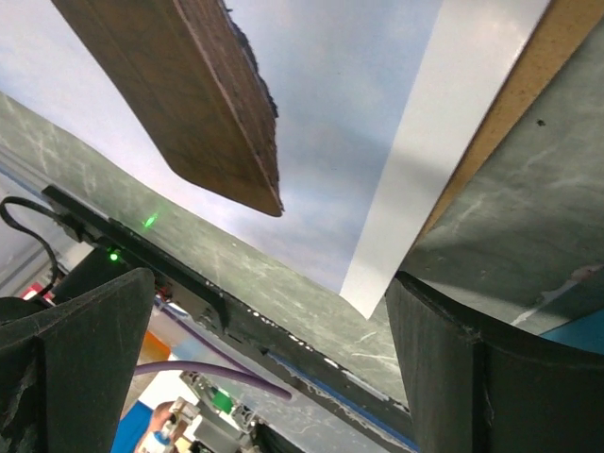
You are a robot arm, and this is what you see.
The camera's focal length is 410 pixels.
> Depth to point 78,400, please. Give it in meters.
roughly 0.093 m
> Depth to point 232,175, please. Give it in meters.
roughly 0.157 m
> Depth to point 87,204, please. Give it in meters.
roughly 0.341 m
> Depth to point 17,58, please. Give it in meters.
roughly 0.196 m
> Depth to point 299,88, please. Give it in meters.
roughly 0.113 m
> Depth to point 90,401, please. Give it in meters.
roughly 0.098 m
